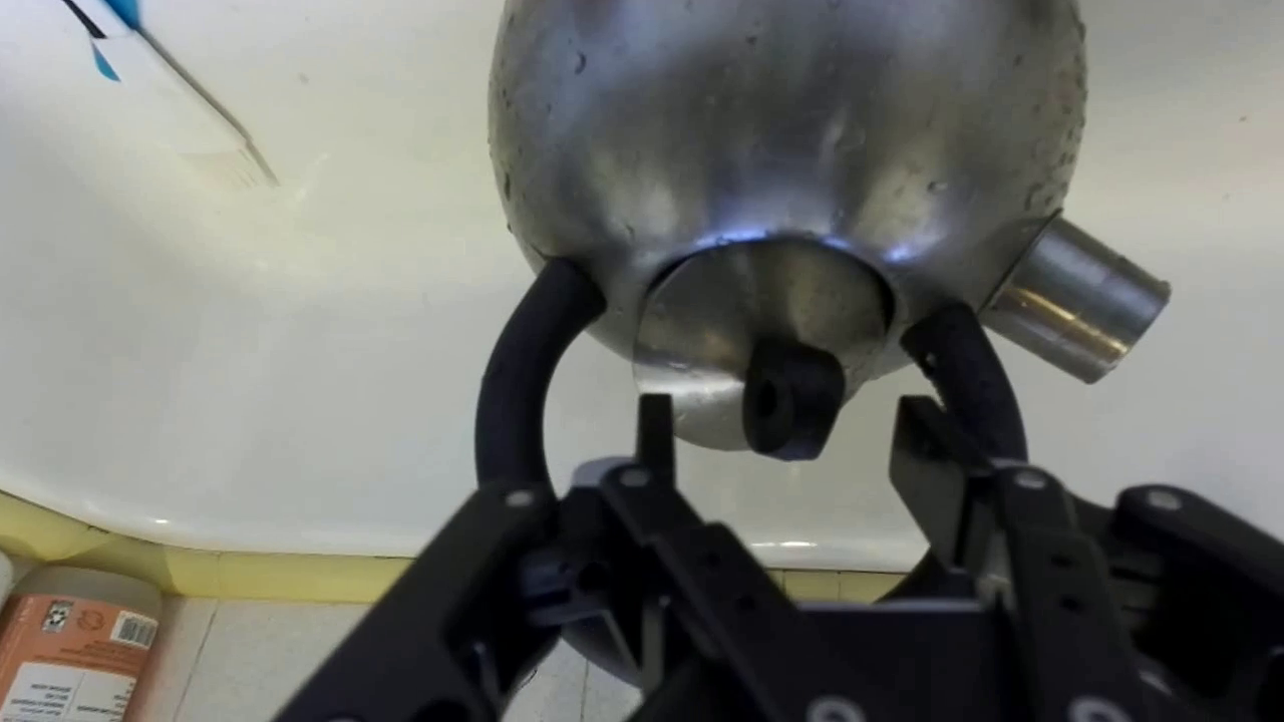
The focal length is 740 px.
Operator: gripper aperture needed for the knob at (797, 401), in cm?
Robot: It's about 2.0 centimeters across.
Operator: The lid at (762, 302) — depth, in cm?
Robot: That's 15.2 centimeters.
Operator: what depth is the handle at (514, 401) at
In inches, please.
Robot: Its depth is about 6.0 inches.
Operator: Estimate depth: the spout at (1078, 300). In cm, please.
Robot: Somewhere near 18.0 centimeters.
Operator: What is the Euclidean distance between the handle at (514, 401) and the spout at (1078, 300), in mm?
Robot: The distance is about 138 millimeters.
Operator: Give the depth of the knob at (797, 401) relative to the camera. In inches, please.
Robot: That's 5.8 inches.
